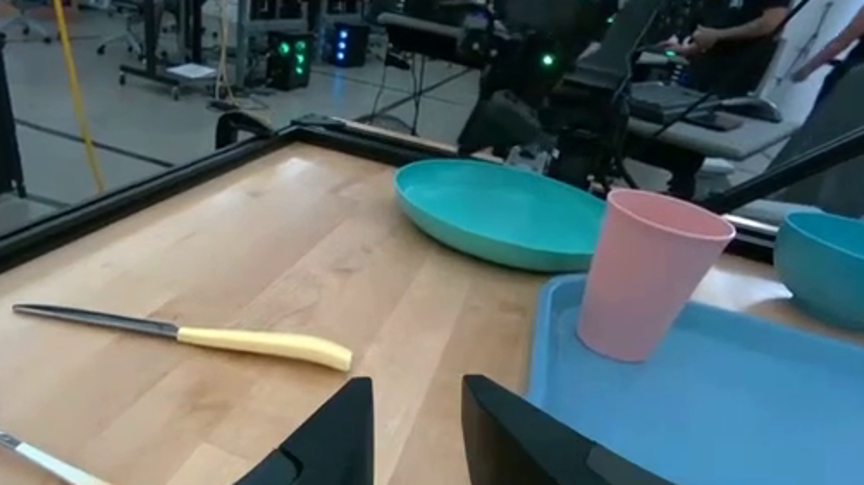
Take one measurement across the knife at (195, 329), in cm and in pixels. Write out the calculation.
True span ≈ 20.6 cm
Edge pixels: (48, 304), (350, 357)
Apparent span = sqrt((350 - 48)^2 + (357 - 304)^2) = 307 px
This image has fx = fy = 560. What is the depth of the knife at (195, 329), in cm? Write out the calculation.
Distance = focal length * true span / apparent span = 560 * 20.6 / 307 = 37.6 cm
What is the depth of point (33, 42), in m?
4.59
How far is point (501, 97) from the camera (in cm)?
53.3
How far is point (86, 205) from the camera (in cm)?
47.0
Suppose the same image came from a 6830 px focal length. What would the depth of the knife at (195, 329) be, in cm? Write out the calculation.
Distance = focal length * true span / apparent span = 6830 * 20.6 / 307 = 458.3 cm
